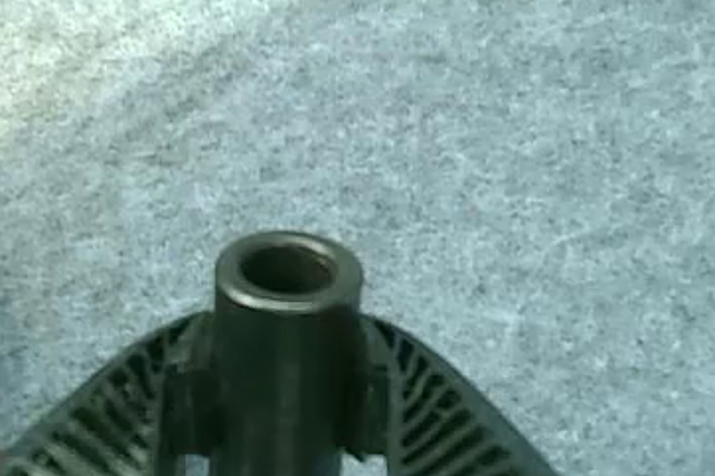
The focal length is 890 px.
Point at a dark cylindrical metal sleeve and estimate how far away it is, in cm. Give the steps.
Pixel: (287, 336)
Edge pixels: (218, 379), (356, 379)
Size in the image = 356 - 218 = 138 px
Actual size ~ 1.8 cm
Depth = focal length * actual size / size in the image = 890 * 1.8 / 138 = 11.6 cm
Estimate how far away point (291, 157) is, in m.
0.179
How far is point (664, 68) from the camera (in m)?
0.174
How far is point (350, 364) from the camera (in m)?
0.119
